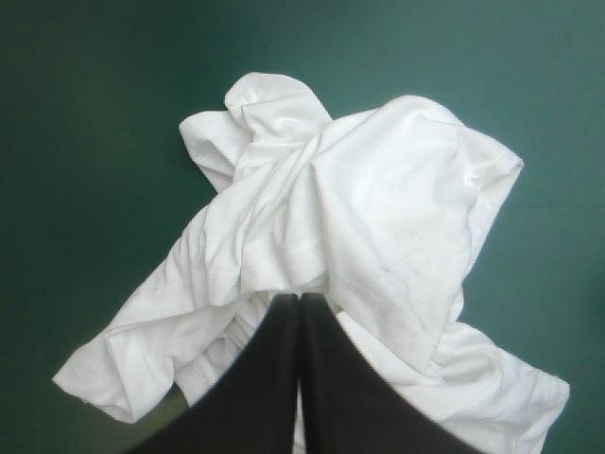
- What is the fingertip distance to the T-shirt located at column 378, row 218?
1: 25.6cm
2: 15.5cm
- 2
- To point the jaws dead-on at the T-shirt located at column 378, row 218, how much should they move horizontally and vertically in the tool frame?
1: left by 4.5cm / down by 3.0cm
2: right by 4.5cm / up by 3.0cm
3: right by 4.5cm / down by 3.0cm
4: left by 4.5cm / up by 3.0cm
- 3
